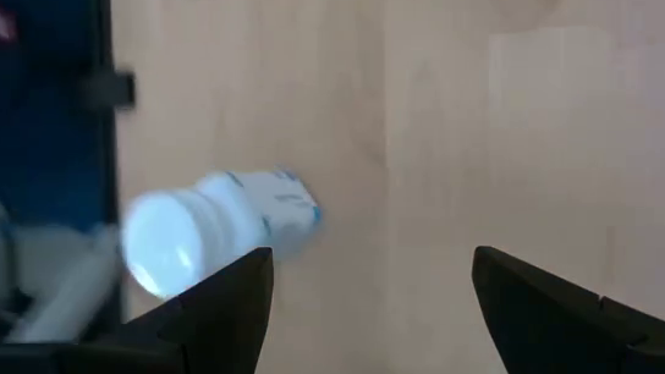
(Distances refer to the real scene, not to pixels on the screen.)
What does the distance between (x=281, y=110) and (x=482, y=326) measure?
0.15 metres

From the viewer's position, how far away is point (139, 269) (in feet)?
0.48

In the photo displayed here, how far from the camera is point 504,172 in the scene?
6.71 inches

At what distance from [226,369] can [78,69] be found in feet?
0.92

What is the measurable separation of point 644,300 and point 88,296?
0.978 ft

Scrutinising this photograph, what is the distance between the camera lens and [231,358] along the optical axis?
0.07m

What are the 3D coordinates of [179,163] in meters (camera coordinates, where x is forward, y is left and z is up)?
(0.246, 0.095, 0.015)

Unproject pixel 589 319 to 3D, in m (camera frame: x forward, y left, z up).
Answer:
(0.064, -0.042, -0.022)

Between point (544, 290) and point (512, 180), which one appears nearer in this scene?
point (544, 290)

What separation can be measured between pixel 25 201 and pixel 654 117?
391 millimetres

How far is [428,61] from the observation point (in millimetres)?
181

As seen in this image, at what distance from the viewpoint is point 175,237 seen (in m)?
0.14

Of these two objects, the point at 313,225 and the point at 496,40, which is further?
the point at 313,225

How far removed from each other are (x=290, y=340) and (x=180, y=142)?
0.446 feet

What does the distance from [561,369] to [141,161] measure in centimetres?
25.8

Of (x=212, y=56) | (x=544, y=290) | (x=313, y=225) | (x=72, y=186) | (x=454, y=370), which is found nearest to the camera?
(x=544, y=290)

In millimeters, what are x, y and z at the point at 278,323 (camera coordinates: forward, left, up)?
(223, 31, -77)

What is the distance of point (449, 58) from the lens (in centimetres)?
17.7

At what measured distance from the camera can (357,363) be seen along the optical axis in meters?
0.20

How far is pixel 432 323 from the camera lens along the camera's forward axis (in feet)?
0.61

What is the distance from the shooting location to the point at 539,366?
7.6 cm

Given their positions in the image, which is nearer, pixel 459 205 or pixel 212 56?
pixel 459 205

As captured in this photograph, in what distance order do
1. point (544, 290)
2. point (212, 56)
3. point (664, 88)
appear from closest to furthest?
point (544, 290) → point (664, 88) → point (212, 56)
